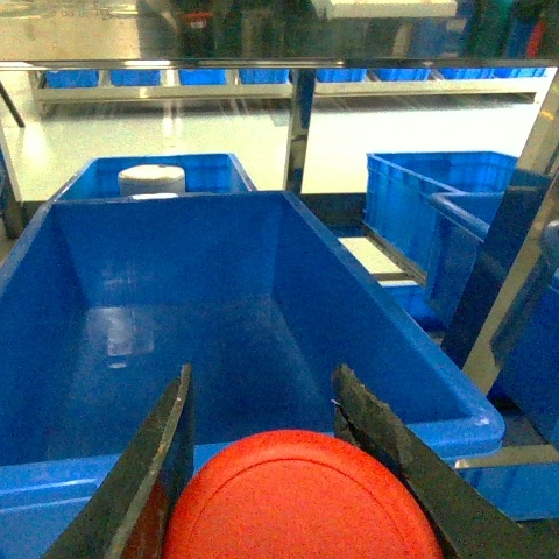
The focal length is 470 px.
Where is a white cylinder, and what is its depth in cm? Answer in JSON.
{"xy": [151, 182], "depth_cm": 96.7}
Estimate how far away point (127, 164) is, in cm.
106.4
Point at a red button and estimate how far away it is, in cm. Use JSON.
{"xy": [302, 502], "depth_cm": 6.5}
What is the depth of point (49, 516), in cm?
25.9
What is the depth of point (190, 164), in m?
1.064
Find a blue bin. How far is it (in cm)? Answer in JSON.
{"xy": [186, 349], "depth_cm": 64.7}
